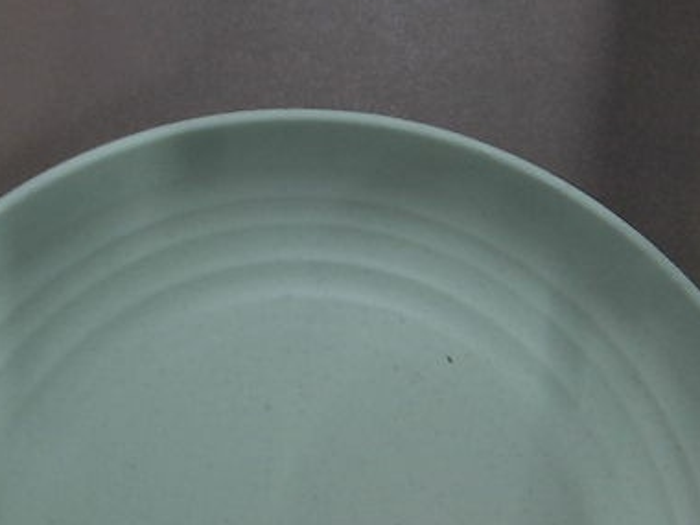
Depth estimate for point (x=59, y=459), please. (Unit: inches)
7.7

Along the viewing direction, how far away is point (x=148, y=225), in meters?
0.195

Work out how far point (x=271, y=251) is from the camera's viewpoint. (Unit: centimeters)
20.2

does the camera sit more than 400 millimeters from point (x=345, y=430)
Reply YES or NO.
NO

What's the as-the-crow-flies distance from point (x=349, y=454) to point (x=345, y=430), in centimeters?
0.6

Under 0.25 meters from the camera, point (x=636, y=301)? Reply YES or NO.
YES

